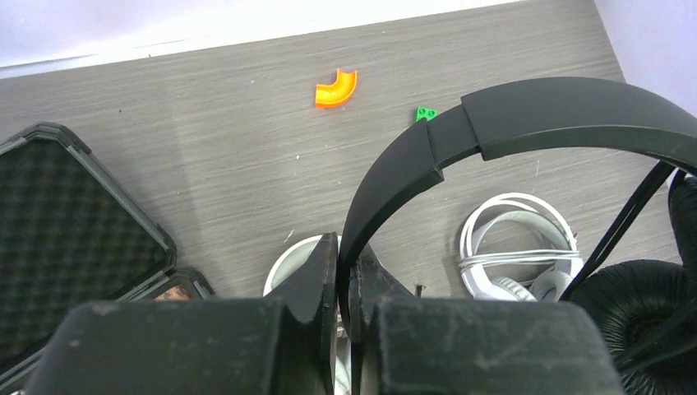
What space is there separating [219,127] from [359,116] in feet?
0.736

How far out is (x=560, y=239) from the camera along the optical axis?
1.777ft

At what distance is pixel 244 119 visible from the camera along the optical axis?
22.10 inches

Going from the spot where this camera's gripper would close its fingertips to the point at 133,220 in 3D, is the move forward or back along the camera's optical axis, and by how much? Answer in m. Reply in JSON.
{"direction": "forward", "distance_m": 0.278}

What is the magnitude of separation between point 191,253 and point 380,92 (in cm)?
39.2

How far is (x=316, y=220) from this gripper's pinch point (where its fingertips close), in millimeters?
400

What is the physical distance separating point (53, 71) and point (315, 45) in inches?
15.98

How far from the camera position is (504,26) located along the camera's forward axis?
657mm

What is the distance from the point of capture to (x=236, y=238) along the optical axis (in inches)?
20.72

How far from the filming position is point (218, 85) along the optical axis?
22.30 inches

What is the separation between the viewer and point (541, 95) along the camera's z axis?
0.276 ft

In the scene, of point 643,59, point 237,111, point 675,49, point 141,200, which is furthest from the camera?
point 643,59

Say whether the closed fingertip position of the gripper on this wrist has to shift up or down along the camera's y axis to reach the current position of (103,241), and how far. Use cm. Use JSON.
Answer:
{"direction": "down", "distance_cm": 3.2}

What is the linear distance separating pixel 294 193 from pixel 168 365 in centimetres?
52.4

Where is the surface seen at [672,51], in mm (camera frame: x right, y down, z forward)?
(562, -256, 609)

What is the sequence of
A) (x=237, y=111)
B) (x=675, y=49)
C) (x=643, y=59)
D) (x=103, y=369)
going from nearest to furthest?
1. (x=103, y=369)
2. (x=237, y=111)
3. (x=675, y=49)
4. (x=643, y=59)

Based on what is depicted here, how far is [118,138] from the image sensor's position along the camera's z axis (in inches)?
20.91

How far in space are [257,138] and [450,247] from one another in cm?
35.0

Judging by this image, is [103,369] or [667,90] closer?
[103,369]

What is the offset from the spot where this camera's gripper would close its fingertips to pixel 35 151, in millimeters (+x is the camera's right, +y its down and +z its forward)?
(-311, -67, 202)

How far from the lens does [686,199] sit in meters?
0.105

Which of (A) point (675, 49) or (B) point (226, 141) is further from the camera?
(A) point (675, 49)

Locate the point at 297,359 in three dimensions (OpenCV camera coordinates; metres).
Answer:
(-0.007, 0.022, 0.049)

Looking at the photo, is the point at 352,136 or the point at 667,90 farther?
the point at 667,90

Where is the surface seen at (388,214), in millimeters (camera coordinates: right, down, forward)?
(11, 4, 95)

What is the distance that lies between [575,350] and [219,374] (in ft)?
0.101

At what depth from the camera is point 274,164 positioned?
1.818 feet
